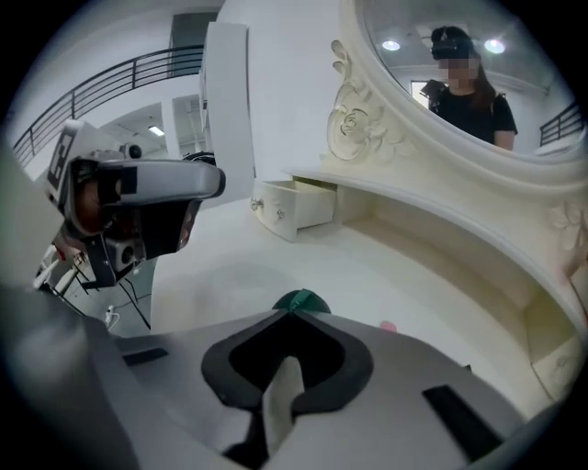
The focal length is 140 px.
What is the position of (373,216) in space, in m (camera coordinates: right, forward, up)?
(0.172, 0.278, 0.052)

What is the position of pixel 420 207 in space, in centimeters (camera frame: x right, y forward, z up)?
(13.4, 11.6, 3.5)

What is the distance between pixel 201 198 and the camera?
95 mm

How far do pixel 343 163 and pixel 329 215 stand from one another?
0.15 meters

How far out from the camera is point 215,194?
9.8 centimetres

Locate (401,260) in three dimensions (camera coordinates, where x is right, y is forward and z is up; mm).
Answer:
(153, 169, -29)

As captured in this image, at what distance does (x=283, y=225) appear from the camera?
207 mm

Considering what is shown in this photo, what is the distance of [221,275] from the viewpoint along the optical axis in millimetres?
169

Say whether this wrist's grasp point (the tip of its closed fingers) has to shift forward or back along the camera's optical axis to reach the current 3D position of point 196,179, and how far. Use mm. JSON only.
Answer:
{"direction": "back", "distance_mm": 24}

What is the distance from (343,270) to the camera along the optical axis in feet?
0.53

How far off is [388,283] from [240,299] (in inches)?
6.64

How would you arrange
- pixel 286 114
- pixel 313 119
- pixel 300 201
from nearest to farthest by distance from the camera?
pixel 300 201 → pixel 313 119 → pixel 286 114

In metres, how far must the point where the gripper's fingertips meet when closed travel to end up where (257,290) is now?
0.06

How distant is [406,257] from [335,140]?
0.29 meters

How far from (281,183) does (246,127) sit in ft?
2.49

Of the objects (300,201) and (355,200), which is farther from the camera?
(355,200)

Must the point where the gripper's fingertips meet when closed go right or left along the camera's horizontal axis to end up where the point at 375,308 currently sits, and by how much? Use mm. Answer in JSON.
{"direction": "right", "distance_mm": 86}

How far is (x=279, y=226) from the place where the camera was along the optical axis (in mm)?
214

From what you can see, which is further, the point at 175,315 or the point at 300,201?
the point at 300,201

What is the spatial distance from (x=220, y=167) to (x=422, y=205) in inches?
38.73

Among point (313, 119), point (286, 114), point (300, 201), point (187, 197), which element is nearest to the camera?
point (187, 197)

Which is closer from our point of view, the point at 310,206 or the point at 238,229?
the point at 310,206

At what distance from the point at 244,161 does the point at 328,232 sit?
34.29 inches

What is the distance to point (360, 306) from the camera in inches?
4.80

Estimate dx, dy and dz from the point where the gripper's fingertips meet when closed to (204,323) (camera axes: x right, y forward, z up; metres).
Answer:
(-0.085, 0.009, -0.033)

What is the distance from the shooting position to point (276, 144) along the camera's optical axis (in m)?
0.57

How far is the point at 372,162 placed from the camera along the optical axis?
0.784ft
